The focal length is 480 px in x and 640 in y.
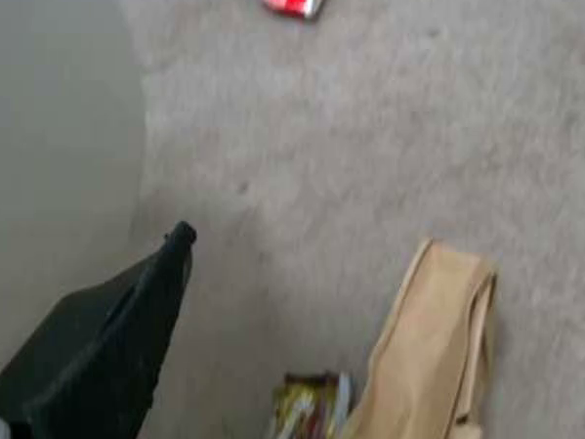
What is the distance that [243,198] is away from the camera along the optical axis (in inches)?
15.62

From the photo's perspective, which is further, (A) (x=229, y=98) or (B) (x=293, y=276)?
(A) (x=229, y=98)

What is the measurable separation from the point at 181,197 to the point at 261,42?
0.144m

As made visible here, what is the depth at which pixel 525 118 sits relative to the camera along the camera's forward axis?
37.2 centimetres

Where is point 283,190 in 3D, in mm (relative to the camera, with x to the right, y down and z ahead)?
(-6, -17, 393)

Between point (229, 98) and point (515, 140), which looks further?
point (229, 98)

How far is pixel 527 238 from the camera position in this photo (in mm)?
323

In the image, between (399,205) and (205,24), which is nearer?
(399,205)

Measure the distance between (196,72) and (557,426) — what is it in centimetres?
37.8

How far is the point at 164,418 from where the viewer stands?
0.325 metres

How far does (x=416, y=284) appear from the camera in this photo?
0.980ft

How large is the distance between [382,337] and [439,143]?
15.2 cm

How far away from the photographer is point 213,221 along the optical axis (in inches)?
15.46

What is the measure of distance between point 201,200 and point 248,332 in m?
0.104

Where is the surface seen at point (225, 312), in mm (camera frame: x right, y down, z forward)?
(-47, 51, 353)

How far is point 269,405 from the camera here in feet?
1.026

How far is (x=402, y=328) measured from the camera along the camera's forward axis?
0.945 ft

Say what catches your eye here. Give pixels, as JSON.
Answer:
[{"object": "brown paper bag", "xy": [412, 417]}]
